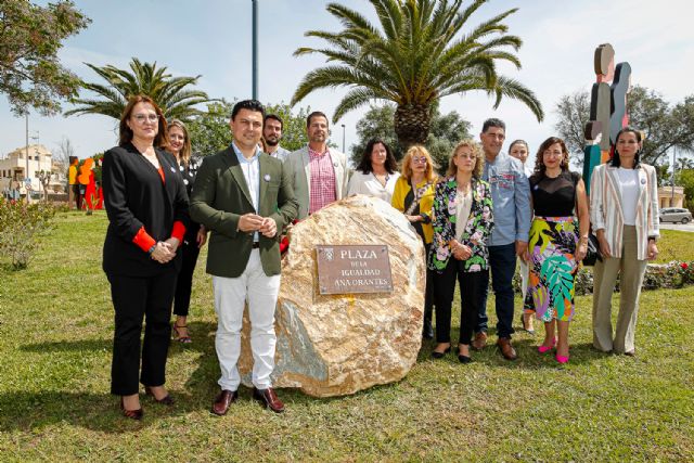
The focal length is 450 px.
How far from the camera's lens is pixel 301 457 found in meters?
2.84

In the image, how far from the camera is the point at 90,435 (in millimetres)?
2998

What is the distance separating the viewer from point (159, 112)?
11.4ft

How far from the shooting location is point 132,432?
3.05m

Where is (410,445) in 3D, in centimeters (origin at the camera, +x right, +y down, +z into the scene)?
(42, 141, 297)

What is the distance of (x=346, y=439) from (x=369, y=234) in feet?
5.51

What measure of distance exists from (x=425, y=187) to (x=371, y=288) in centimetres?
146

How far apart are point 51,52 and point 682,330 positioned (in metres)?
13.8

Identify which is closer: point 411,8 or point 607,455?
point 607,455

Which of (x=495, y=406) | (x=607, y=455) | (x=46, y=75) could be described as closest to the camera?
(x=607, y=455)

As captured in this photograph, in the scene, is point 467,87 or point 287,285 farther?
point 467,87

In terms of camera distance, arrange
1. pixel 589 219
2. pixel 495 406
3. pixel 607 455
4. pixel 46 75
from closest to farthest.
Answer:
pixel 607 455 → pixel 495 406 → pixel 589 219 → pixel 46 75

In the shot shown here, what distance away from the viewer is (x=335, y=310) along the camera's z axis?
3633 millimetres

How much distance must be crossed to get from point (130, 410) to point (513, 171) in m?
3.99

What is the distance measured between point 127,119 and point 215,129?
25063 mm

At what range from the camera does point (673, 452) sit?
114 inches

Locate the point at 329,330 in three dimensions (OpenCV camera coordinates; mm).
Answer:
(-141, 777, 3549)

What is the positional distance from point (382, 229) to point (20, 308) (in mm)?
5474

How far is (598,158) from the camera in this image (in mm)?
7742

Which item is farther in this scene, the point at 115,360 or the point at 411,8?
the point at 411,8

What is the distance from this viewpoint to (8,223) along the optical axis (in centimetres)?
873

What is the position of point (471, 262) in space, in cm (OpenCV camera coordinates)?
(116, 29, 420)

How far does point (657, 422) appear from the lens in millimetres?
3252
